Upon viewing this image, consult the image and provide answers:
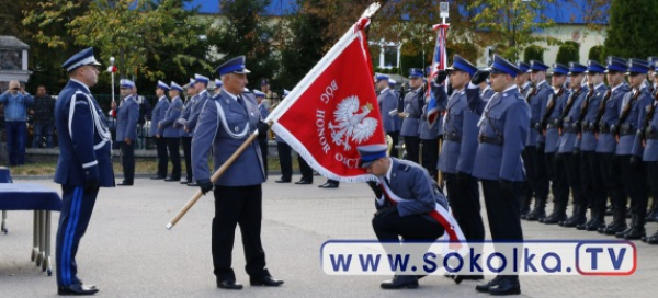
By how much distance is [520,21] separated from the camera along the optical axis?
2947cm

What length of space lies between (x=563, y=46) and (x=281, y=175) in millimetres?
11370

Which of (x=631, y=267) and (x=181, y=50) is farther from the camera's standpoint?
(x=181, y=50)

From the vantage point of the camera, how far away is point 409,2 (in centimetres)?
3209

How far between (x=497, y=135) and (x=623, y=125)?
434 cm

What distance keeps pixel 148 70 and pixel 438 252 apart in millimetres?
26005

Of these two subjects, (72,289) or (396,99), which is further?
(396,99)

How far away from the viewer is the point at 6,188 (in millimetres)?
11547

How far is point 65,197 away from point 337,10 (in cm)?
2370

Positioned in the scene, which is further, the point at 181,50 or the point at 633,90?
the point at 181,50

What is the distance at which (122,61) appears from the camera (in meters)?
32.1

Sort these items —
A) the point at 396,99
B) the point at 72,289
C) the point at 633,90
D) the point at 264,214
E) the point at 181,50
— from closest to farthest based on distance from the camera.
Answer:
the point at 72,289, the point at 633,90, the point at 264,214, the point at 396,99, the point at 181,50

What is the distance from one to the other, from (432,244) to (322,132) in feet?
4.44

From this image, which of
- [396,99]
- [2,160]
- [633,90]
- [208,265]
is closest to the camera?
[208,265]

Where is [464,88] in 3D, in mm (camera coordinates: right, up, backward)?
(1233, 554, -11492)

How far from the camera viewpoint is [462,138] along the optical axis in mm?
11609

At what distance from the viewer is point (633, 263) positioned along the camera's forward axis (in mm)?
12047

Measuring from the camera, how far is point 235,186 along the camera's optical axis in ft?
34.2

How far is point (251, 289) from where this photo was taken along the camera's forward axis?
10461 millimetres

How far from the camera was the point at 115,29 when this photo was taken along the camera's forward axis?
1239 inches

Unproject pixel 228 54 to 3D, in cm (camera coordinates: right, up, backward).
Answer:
(-300, 284, -3775)

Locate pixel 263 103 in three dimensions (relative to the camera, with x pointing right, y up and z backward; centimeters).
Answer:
(-126, 88, -2447)

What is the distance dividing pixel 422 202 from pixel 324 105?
1180 mm
